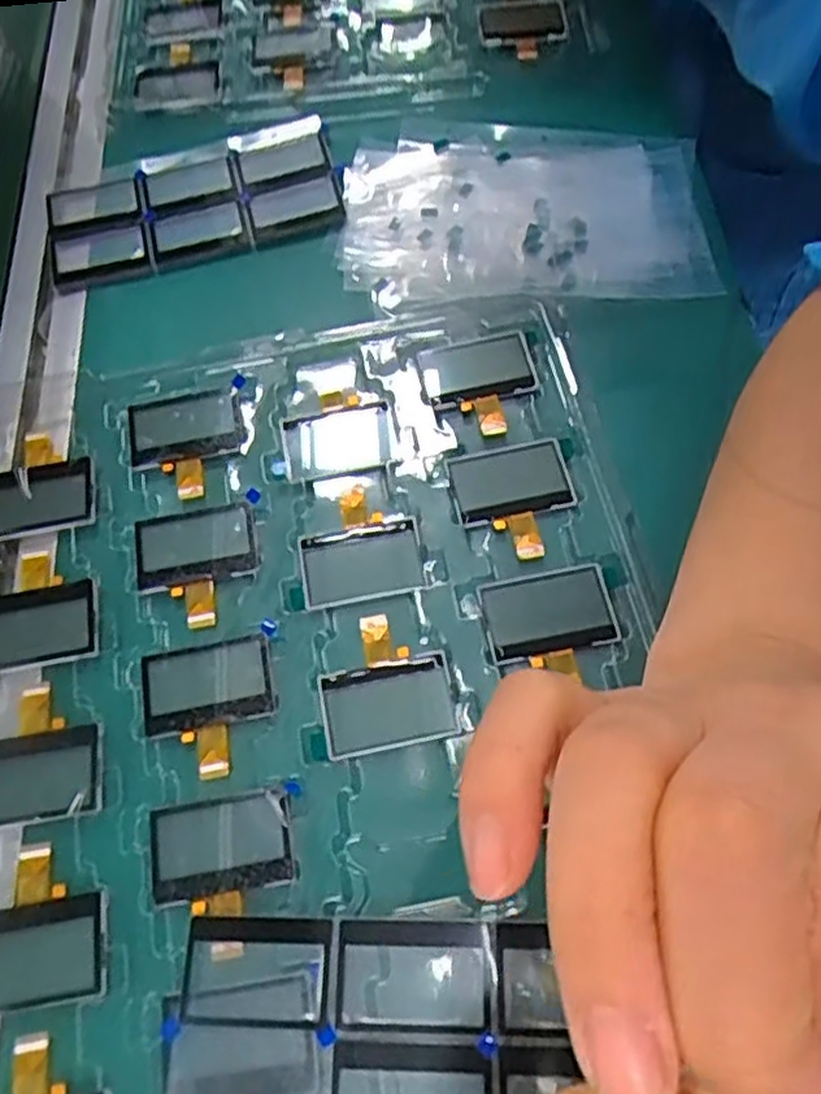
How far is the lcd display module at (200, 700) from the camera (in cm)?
28.2
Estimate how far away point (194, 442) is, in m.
0.328
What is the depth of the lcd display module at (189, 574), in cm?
30.7
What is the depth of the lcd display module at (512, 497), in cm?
31.0
